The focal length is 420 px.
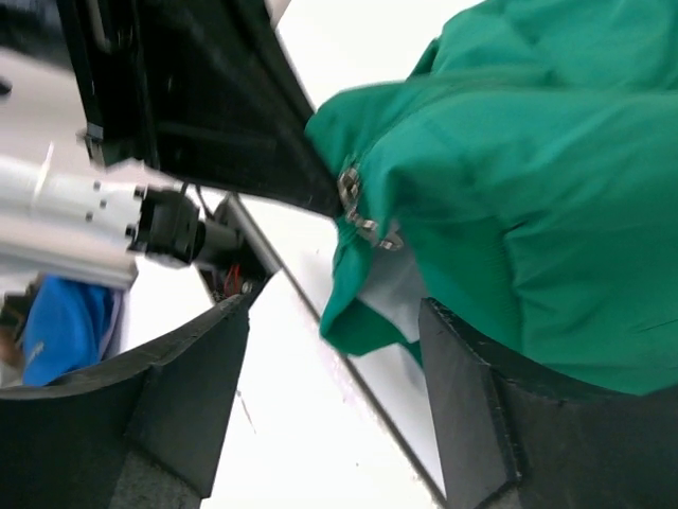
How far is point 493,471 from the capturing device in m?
0.07

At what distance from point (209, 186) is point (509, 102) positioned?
4.83 inches

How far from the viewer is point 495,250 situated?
6.02 inches

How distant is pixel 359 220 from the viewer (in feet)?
0.53

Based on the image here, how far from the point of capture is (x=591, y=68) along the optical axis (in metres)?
0.30

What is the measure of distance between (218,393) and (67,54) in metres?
0.15

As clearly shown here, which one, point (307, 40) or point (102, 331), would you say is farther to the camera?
point (102, 331)

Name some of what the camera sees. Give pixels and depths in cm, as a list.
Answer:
- green jacket (530, 159): 13.0 cm

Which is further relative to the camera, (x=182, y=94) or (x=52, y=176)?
(x=52, y=176)

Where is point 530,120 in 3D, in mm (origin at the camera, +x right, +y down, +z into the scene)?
(58, -42, 132)

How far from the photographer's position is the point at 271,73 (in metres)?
0.16

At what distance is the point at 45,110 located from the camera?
630mm

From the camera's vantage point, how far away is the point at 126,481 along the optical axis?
0.232ft

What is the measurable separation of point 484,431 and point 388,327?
0.21 meters

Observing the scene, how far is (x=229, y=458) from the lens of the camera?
0.49 meters

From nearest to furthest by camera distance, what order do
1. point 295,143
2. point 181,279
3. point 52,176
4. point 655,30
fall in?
point 295,143 < point 655,30 < point 52,176 < point 181,279

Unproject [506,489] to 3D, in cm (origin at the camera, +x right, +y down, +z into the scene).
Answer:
(2.7, 4.1, 7.0)

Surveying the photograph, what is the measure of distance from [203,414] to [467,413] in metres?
0.06
